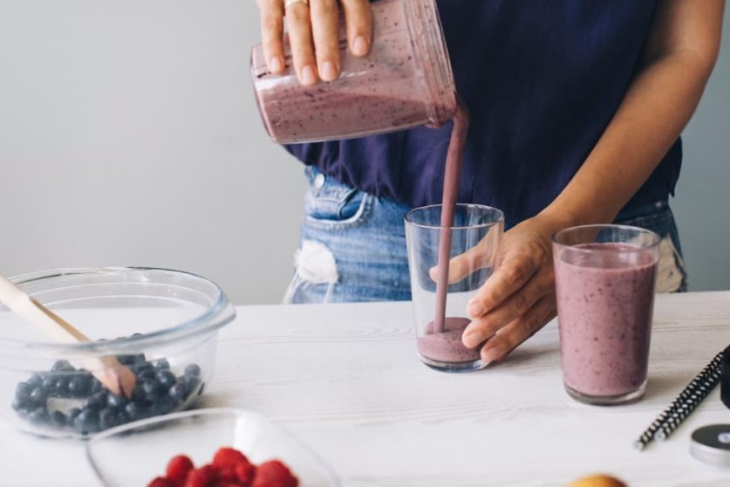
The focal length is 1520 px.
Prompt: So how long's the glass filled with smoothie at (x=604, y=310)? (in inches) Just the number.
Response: 5.5

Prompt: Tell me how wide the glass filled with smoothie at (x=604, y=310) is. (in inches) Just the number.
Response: 2.9

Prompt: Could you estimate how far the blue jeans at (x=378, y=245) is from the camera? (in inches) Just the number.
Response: 60.9

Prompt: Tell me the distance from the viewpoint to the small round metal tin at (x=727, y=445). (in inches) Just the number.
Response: 43.4

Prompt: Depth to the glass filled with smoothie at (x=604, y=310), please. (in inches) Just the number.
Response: 46.2

